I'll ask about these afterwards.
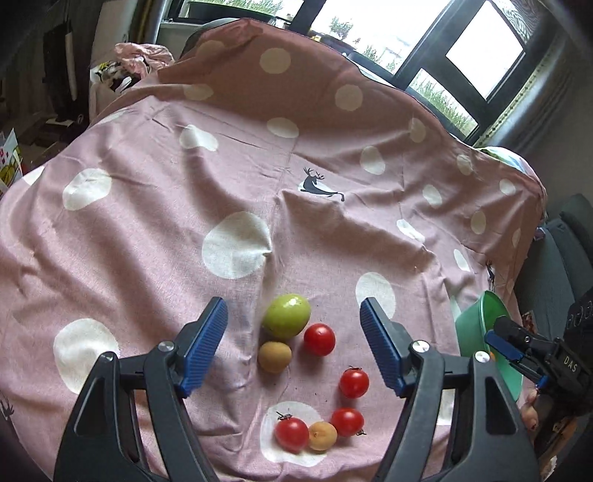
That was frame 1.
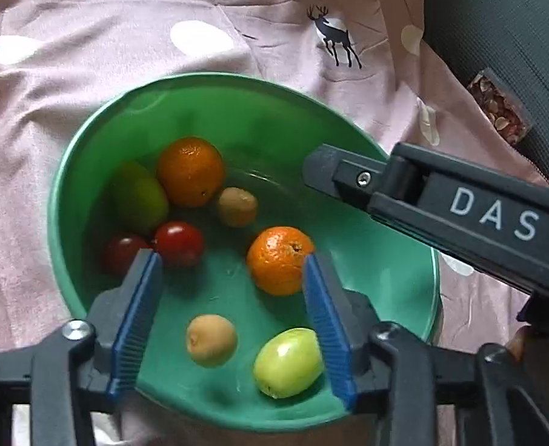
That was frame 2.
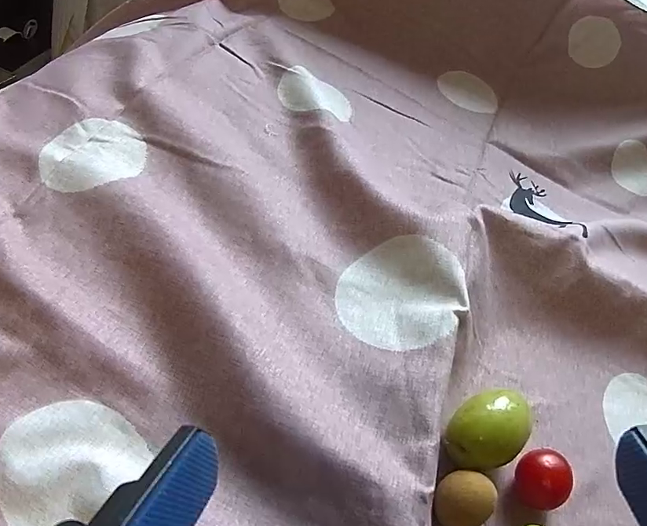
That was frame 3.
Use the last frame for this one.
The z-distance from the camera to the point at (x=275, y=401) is 177mm.
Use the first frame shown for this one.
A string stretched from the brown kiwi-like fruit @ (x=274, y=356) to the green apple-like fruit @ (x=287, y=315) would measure 35mm.
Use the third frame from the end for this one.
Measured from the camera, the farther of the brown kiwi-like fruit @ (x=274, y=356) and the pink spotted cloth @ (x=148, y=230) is the pink spotted cloth.
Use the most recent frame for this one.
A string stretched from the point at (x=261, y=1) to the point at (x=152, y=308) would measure 362mm.
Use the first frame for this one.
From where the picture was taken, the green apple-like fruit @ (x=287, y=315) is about 177mm away.
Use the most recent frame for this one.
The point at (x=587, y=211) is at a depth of 385mm.
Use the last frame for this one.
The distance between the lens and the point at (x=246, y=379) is 184mm.
